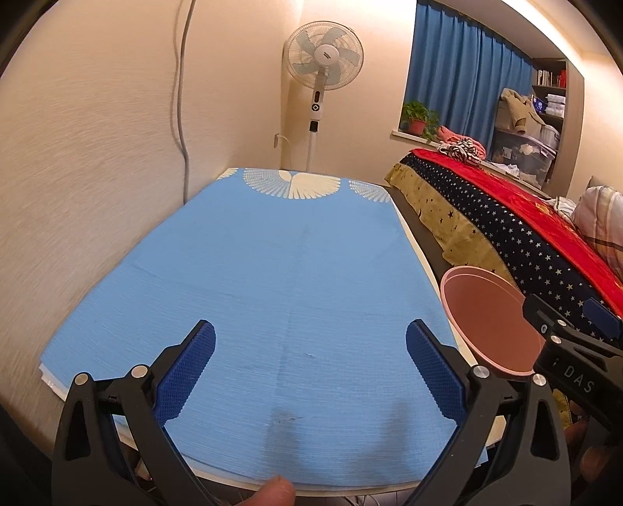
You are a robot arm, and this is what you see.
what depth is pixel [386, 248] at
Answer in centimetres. about 39.1 centimetres
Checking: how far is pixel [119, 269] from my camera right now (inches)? about 9.9 inches
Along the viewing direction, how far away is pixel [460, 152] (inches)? about 34.0 inches
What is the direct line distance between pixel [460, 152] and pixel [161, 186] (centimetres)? about 112.5 centimetres
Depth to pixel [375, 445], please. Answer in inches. about 5.5 inches
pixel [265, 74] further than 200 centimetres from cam nope
